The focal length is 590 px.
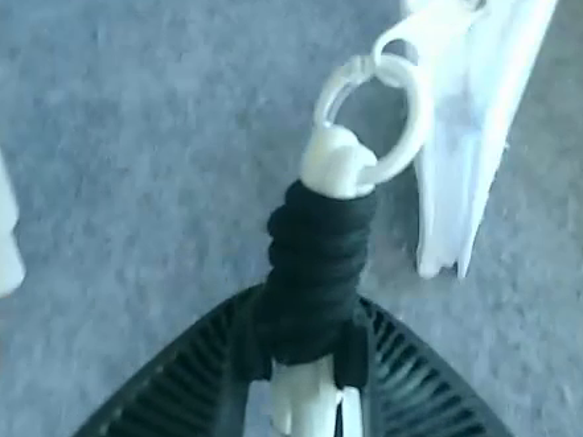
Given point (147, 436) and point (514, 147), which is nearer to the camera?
point (147, 436)

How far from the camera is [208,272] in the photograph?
253mm

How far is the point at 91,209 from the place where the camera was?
0.833 feet

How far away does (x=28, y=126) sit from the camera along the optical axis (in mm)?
266

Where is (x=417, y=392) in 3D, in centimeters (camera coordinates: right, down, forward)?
(2.0, 2.8, 9.6)

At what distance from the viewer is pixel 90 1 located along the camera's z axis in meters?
0.307

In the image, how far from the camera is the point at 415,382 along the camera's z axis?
0.098 meters

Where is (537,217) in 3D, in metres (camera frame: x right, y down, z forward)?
(0.132, -0.001, 0.313)

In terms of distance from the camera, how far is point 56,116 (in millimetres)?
271

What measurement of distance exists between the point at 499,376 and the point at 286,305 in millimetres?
185

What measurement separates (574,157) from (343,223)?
0.940ft

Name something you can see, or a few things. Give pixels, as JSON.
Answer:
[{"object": "black pull cord", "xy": [316, 259]}, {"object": "white ring", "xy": [376, 114]}]

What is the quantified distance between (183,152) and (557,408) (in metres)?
0.205

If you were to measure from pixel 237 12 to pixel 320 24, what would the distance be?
49mm

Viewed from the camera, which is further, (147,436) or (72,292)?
(72,292)

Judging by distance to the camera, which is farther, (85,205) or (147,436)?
(85,205)

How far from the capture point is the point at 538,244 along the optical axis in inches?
11.99

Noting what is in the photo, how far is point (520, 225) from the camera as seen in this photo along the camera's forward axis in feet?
1.009
